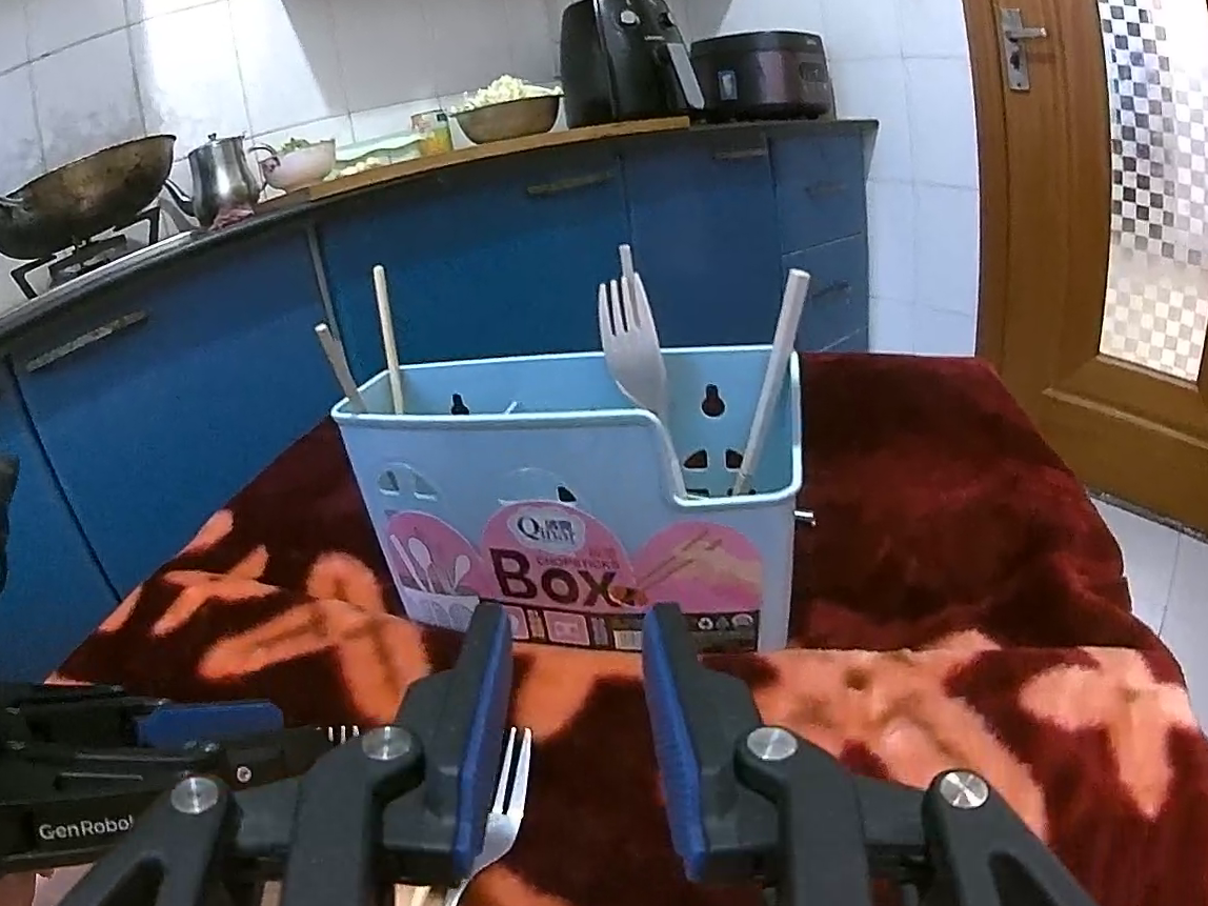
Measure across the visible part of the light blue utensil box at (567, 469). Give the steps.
Real size ≈ 12.8 cm
Opposite edges: (564, 355), (574, 645)
Size in pixels = √((574 − 564)² + (645 − 355)²) = 290 px
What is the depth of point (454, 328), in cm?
81.3
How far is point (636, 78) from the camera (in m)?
1.056
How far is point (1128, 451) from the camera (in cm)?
101.1
